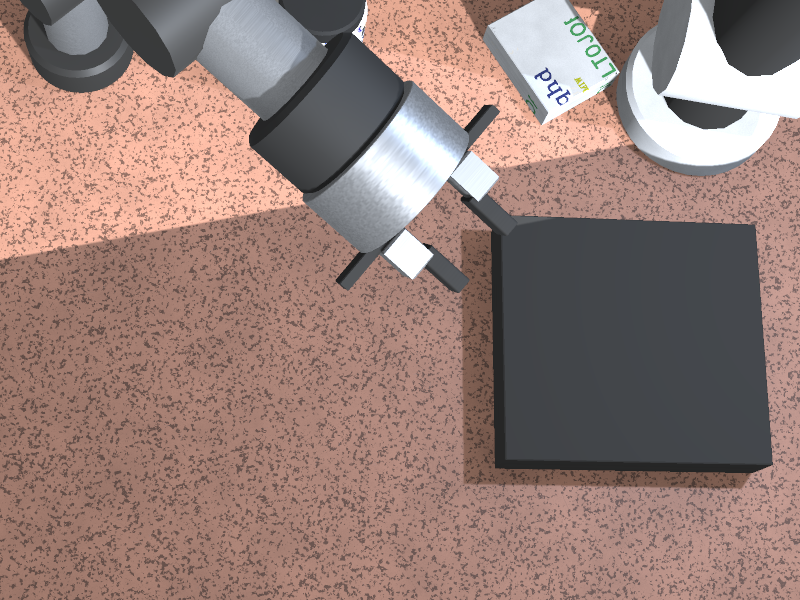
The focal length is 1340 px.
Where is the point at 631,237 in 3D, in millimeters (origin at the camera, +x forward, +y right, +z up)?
(995, 172, 46)

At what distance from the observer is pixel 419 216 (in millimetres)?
1027

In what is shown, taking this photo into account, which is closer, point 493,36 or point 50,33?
point 50,33

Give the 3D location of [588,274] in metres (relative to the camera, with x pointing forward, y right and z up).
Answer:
(0.984, 0.138, 0.019)

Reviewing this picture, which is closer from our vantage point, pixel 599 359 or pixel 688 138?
pixel 599 359

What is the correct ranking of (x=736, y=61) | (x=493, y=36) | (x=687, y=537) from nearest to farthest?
(x=736, y=61) → (x=687, y=537) → (x=493, y=36)

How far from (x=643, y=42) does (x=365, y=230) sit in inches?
19.15

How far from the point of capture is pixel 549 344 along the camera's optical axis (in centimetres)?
96.6

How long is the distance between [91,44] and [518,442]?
426 mm

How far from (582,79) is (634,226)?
0.426ft

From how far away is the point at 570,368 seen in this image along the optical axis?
3.159 ft

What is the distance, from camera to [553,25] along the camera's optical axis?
105.3 cm

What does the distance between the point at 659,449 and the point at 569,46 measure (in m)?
0.324

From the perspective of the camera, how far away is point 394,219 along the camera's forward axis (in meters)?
0.634

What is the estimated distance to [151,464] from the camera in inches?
37.60

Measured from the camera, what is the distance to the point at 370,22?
106.6 cm

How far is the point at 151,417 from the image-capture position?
0.964 m
